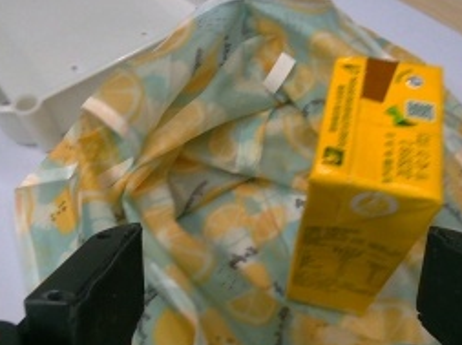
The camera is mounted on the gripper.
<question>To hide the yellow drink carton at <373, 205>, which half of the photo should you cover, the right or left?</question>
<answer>right</answer>
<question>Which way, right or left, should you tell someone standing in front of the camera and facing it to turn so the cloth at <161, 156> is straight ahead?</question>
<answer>right</answer>
